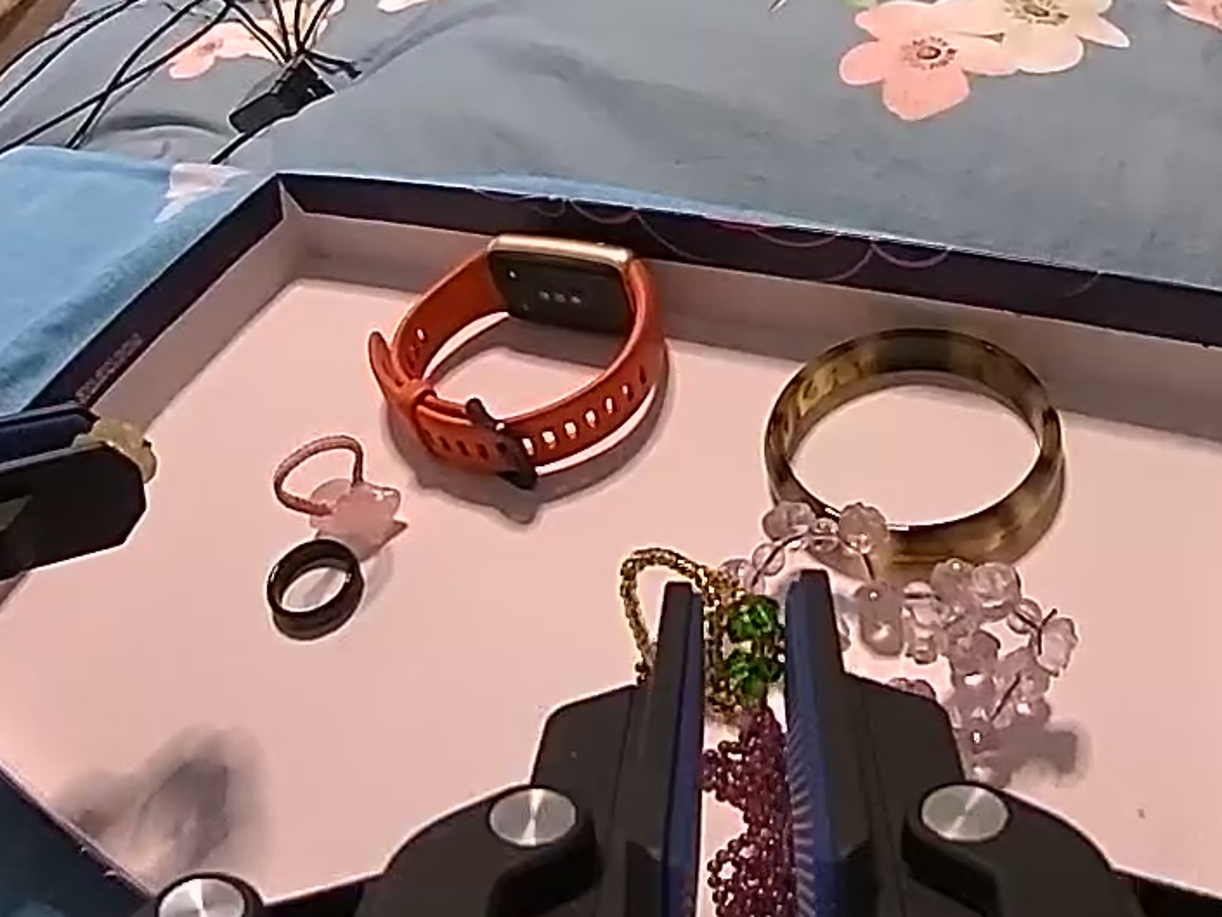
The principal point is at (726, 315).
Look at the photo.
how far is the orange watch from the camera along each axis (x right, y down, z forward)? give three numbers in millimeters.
(-45, -17, 260)
